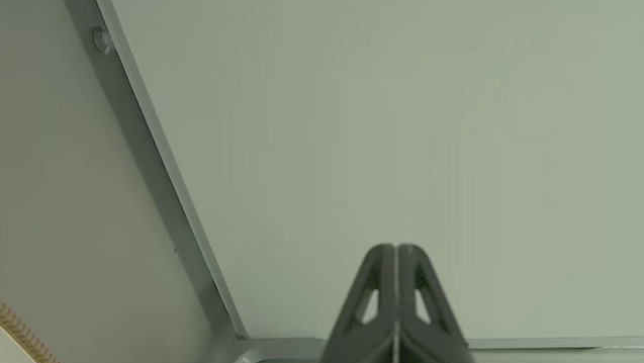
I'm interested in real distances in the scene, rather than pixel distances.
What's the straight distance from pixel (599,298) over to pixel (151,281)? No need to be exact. 73 cm
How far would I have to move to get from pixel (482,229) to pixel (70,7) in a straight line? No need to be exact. 65 cm
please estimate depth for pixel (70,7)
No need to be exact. 72 cm
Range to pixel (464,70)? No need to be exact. 61 cm
